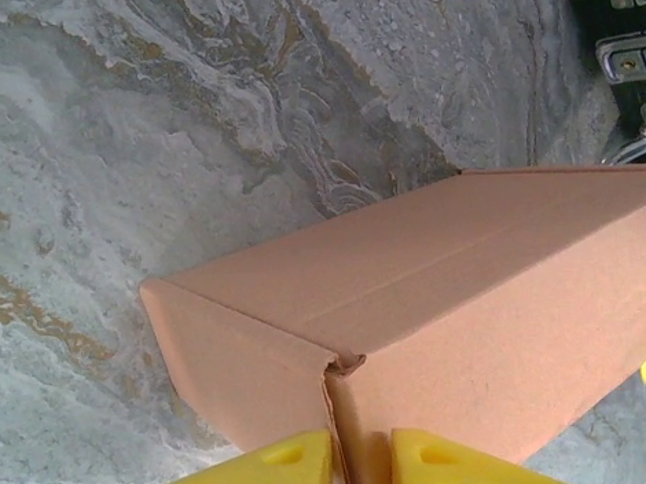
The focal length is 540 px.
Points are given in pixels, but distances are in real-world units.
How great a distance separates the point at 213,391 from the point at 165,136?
78 mm

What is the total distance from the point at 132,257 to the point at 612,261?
0.440 ft

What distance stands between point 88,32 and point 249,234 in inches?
3.00

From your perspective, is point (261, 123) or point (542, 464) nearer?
point (261, 123)

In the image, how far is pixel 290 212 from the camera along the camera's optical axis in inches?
7.71

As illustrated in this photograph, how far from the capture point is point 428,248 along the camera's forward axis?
140mm

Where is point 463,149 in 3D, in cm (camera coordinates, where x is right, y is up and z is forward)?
(6.4, 4.2, 24.5)

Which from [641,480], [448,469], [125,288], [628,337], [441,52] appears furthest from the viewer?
[641,480]

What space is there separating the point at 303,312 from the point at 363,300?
0.013 m

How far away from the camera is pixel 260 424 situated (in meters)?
0.121

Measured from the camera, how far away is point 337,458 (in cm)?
9.2

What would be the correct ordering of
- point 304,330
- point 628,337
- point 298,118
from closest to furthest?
point 304,330 < point 628,337 < point 298,118

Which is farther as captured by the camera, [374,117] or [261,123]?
[374,117]

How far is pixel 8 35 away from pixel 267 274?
90 millimetres

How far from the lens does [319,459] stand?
77mm

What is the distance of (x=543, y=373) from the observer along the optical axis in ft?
0.384

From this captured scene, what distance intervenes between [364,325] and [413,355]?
0.011m

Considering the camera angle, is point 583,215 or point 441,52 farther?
point 441,52

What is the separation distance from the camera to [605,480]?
0.371m

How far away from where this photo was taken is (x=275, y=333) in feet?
0.354

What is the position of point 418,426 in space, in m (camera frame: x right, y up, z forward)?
(0.017, -0.033, 0.096)

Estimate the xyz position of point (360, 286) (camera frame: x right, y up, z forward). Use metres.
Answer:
(0.009, -0.010, 0.122)

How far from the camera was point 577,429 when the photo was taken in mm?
339
